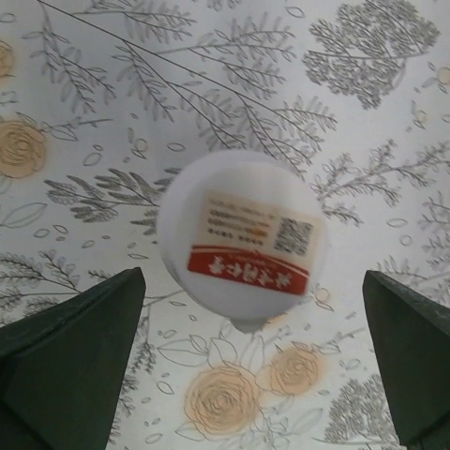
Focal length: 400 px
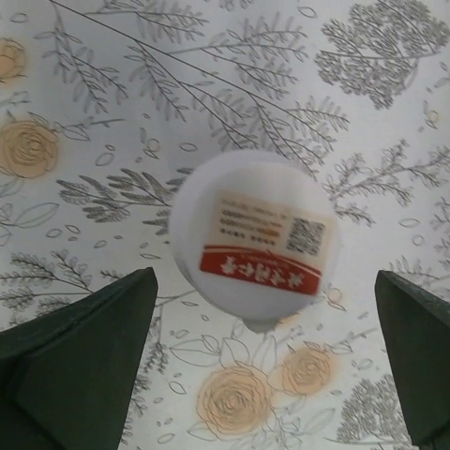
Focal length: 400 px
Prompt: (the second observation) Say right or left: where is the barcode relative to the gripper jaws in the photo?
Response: Right

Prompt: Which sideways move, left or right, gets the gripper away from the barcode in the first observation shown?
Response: Left

